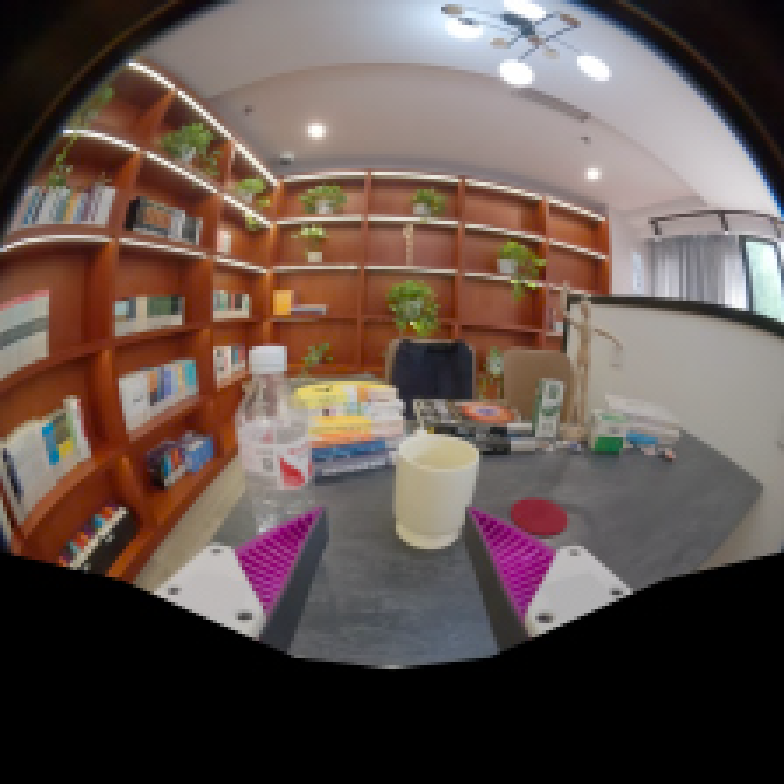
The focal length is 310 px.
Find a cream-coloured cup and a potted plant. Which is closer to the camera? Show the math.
Cream-coloured cup: pixel (435, 474), depth ≈ 28.0 cm
Potted plant: pixel (411, 302), depth ≈ 229.8 cm
Comparison: 28.0 < 229.8
Closer: cream-coloured cup
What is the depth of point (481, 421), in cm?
59.4
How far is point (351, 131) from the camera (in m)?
1.583
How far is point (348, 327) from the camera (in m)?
2.591
